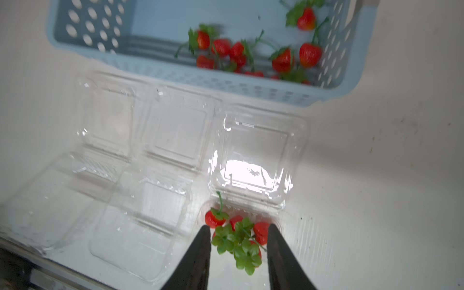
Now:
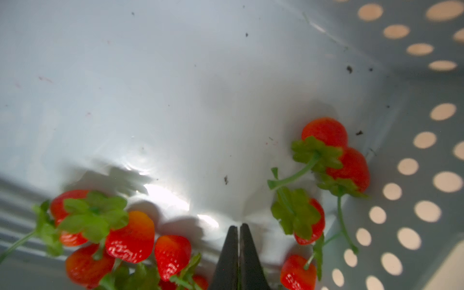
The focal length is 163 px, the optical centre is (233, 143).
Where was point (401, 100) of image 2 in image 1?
out of view
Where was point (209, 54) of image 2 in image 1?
out of view
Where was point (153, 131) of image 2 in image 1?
[220, 10]
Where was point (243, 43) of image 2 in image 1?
out of view
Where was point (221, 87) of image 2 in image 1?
out of view
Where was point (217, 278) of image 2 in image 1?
on the gripper
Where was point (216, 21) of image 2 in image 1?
out of view
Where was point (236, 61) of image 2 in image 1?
out of view
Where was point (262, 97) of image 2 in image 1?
out of view
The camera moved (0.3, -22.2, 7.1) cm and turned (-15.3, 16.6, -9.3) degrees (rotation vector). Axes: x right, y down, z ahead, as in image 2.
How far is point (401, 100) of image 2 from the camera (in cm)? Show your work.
Match in image 1: out of view, so can't triangulate
Depth by eye ≈ 10.1 cm
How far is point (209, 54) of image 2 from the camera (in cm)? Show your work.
Match in image 1: out of view, so can't triangulate
Depth by eye ≈ 8.4 cm
